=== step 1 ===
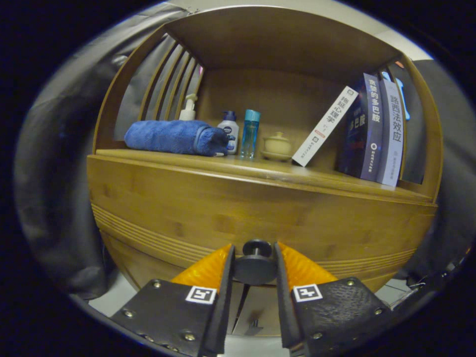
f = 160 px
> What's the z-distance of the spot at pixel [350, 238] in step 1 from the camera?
About 5.1 in.
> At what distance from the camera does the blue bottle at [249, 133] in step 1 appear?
About 15.5 in.
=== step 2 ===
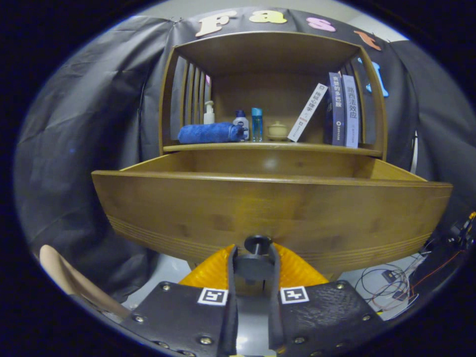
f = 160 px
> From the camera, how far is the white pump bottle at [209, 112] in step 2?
About 22.2 in.
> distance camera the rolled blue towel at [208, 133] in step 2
About 15.5 in.
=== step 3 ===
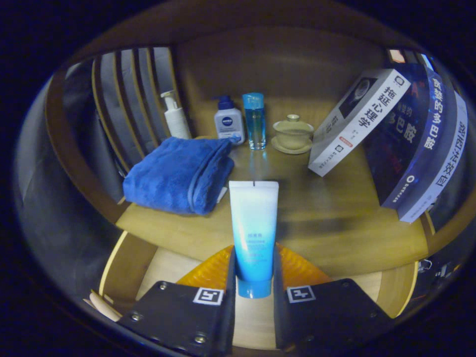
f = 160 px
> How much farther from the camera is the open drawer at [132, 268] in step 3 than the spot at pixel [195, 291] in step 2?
6.2 in.
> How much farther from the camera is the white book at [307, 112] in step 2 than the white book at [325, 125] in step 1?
5.8 in.
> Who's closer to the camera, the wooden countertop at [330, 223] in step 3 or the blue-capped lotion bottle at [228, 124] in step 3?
The wooden countertop.
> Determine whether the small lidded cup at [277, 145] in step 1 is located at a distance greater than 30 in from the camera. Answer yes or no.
No.
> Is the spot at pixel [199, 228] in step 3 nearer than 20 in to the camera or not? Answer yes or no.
Yes.
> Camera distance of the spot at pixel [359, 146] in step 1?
About 9.6 in.
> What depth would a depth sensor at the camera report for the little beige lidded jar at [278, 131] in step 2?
About 20.6 in.
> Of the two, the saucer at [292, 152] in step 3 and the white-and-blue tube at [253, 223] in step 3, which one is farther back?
The saucer.
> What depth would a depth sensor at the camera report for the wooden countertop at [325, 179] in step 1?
About 5.3 in.
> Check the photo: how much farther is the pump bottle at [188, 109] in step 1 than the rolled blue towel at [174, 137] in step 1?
About 7.3 in.
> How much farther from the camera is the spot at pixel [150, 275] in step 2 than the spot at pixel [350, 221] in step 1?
20.6 in.
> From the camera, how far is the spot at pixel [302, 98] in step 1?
About 16.8 in.
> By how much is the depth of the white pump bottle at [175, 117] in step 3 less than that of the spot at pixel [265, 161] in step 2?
4.8 in.
